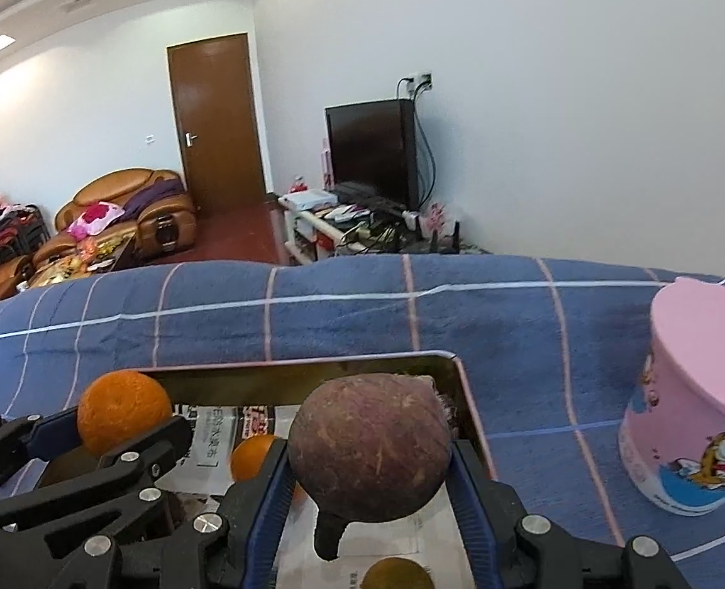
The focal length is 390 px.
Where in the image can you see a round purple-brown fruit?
(372, 447)

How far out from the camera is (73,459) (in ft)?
0.467

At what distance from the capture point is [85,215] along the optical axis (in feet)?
9.069

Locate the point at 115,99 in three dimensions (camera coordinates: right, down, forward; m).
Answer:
(-2.558, -2.160, 3.081)

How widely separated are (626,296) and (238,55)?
453.4 cm

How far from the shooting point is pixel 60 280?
1528 mm

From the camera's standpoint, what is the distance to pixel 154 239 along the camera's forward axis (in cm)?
285.7

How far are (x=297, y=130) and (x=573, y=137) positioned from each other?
2.478 meters

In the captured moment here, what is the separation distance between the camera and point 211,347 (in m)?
0.239

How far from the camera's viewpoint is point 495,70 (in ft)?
3.438

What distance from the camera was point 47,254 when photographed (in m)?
2.427

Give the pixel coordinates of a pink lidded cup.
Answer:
(720, 413)

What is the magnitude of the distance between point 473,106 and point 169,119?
11.620ft

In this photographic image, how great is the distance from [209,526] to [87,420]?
0.109 metres

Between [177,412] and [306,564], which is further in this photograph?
[177,412]

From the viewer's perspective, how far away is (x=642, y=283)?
8.47 inches

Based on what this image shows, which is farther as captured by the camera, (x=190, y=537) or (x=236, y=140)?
(x=236, y=140)

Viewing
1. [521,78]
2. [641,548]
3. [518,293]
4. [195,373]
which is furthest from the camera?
[521,78]

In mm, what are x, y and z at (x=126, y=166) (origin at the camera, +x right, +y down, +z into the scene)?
(-2471, -1442, 3400)
